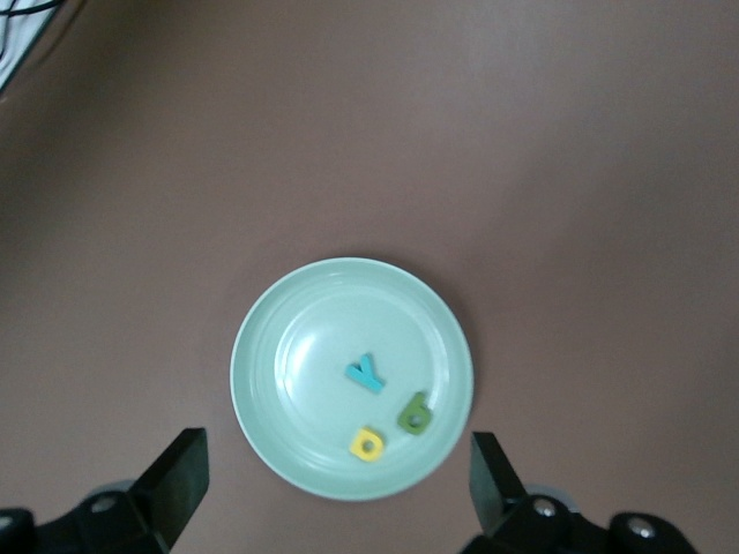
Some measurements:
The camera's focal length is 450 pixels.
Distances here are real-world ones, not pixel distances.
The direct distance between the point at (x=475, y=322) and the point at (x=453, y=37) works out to 242 mm.
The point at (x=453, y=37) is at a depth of 375 mm.
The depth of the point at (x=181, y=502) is 129 mm.
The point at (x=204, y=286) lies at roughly 395 mm from the camera.
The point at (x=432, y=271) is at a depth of 378 mm.
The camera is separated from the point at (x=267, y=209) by 390 mm.
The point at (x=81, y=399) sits 406 mm from the camera.
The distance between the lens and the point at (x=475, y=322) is 376 mm.
